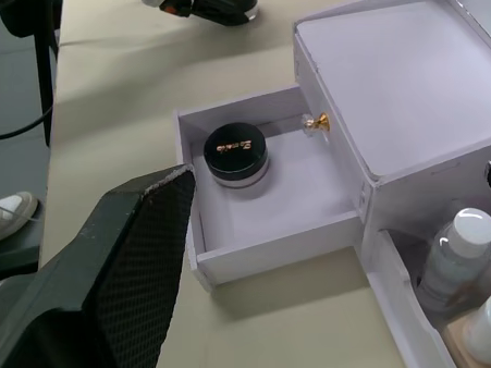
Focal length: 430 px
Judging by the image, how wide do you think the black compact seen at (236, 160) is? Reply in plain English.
About 49 mm across.
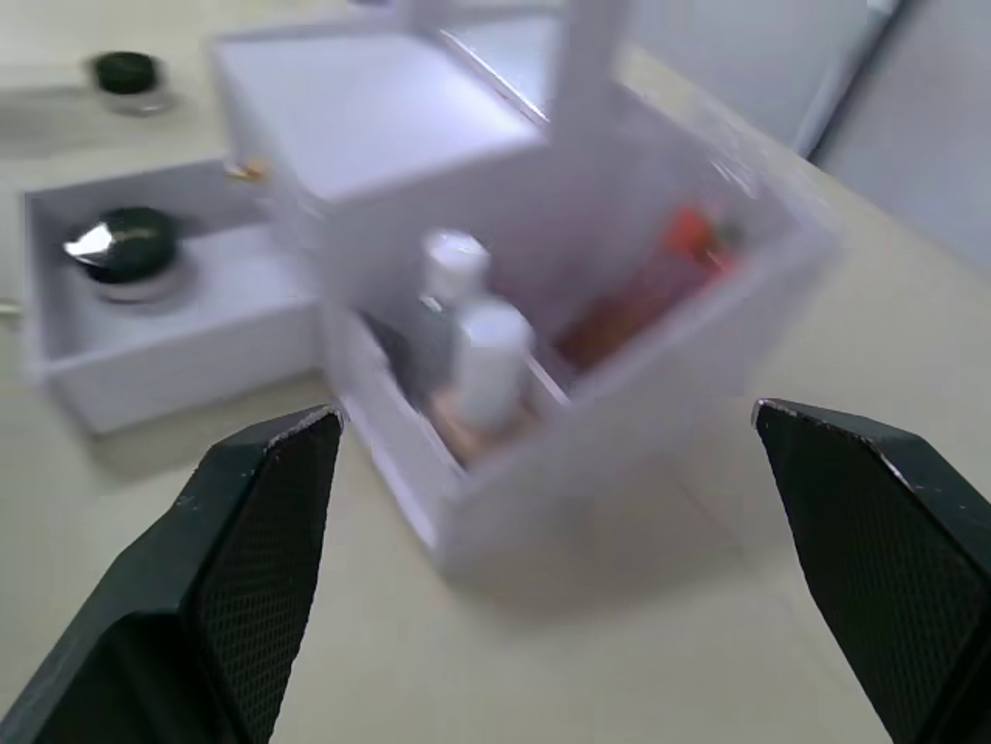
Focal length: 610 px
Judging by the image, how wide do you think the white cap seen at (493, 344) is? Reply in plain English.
About 25 mm across.
